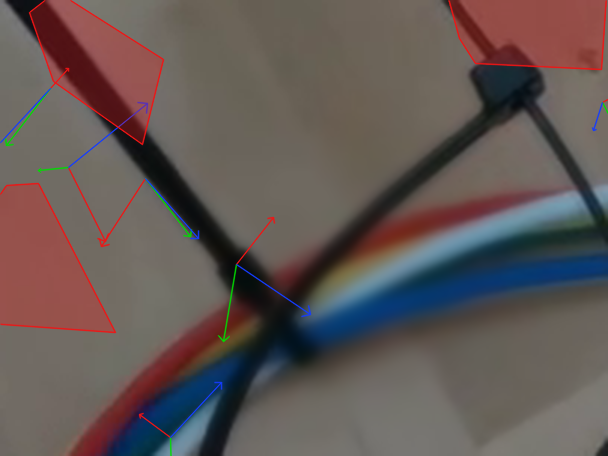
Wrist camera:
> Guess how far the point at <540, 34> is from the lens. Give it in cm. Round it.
21 centimeters
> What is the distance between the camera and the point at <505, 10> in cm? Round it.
21 centimeters
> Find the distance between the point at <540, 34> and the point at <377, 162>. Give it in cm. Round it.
4 centimeters
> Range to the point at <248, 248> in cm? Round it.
21 centimeters
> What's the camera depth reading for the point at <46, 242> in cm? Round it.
22 centimeters
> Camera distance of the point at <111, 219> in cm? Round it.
22 centimeters
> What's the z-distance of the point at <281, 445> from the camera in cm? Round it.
19 centimeters
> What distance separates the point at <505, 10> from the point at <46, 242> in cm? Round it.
11 centimeters
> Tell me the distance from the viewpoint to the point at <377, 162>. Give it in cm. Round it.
21 centimeters
